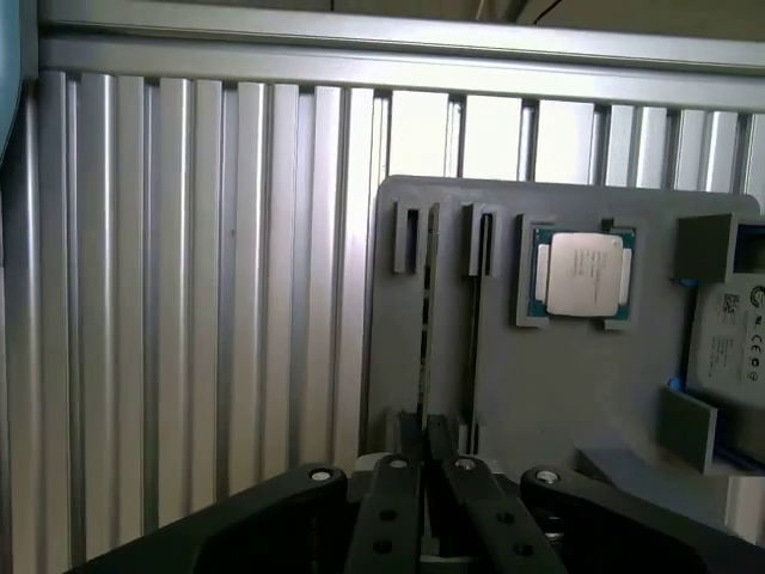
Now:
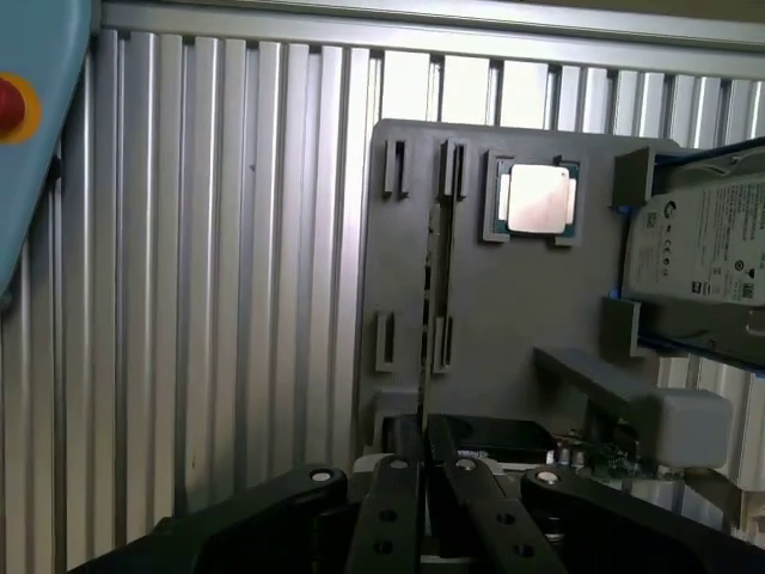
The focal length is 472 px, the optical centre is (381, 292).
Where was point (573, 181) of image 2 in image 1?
[627, 251]
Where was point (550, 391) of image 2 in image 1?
hidden
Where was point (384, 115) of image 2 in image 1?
[392, 167]
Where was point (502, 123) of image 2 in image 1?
[538, 175]
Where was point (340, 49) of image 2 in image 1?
[337, 89]
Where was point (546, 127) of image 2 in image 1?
[592, 179]
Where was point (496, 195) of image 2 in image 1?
[532, 270]
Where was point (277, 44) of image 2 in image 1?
[260, 85]
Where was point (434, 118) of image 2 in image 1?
[454, 170]
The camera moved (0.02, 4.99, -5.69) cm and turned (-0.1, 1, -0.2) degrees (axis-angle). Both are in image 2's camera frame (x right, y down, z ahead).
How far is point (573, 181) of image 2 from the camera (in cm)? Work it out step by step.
In image 1: (627, 251)
Lens distortion: small
Corrected for the turn = (627, 251) rotated by (0.1, -1, 0.2) degrees = (617, 251)
Disparity in y = 251 - 181 = 70 px
Pixels from centre = 251 - 292 = -41 px
Depth = (focal length × move down - pixels from centre × move ahead) / disparity = (472 × 4.99 - (-41) × (-5.69)) / 70 = (2355.28 - 233.29) / 70 = 2121.99 / 70 = 30.3 cm
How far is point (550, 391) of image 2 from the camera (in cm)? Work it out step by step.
In image 1: hidden, so can't triangulate
Estimated depth ≈ 32.1 cm
